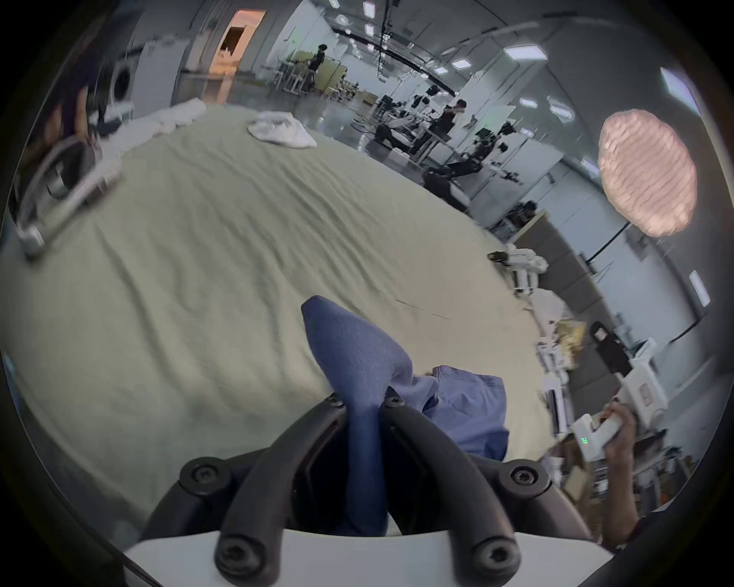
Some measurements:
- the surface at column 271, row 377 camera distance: 22 cm
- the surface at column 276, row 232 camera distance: 34 cm
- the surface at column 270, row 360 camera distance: 23 cm
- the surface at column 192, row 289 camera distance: 22 cm
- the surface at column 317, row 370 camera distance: 25 cm
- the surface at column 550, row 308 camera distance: 78 cm
